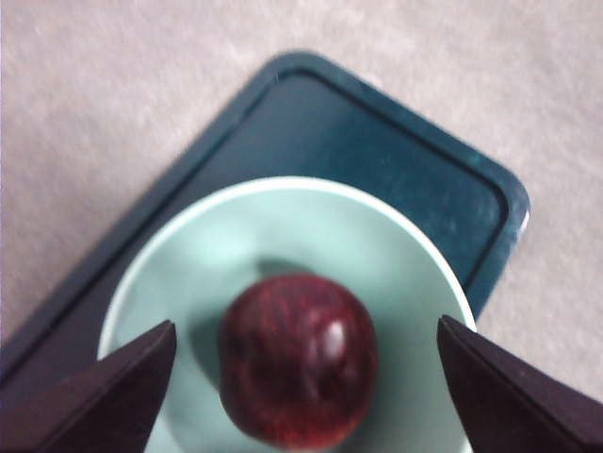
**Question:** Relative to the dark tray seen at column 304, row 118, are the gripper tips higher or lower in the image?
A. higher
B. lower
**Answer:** B. lower

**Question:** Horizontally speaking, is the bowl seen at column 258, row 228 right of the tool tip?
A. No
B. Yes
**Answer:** A. No

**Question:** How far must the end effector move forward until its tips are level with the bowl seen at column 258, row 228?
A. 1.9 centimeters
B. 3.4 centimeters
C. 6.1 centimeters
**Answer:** C. 6.1 centimeters

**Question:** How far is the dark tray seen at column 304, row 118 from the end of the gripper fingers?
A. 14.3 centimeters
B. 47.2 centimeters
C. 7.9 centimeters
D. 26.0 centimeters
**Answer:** A. 14.3 centimeters

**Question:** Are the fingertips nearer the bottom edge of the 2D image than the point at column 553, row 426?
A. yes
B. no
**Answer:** B. no

